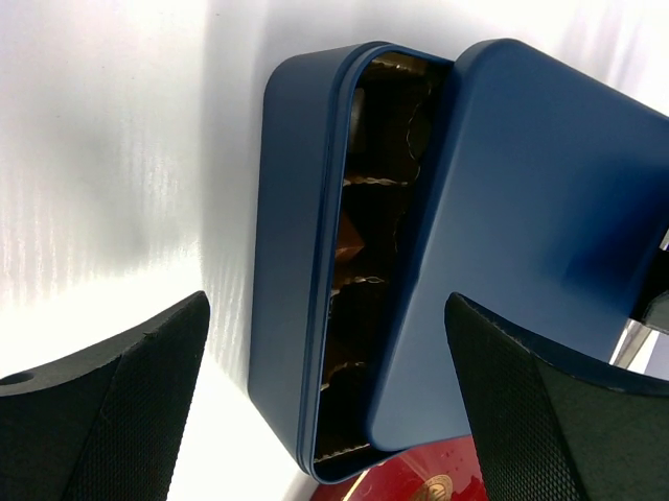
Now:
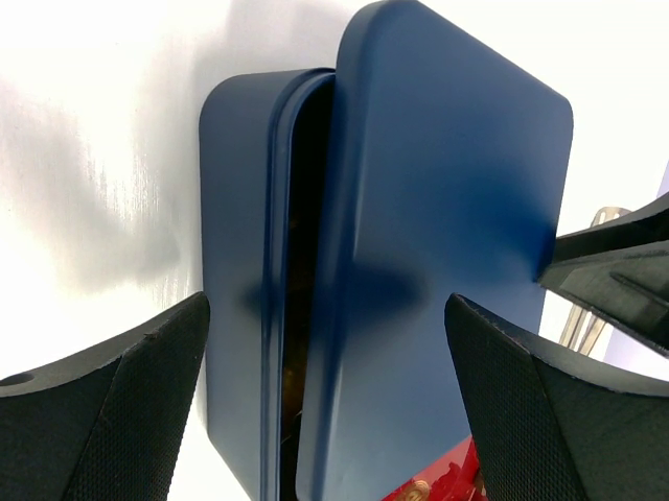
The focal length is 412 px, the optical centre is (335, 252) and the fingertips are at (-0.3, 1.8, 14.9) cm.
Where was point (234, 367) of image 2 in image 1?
[280, 331]
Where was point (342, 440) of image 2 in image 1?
[396, 393]
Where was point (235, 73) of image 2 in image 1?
[299, 53]
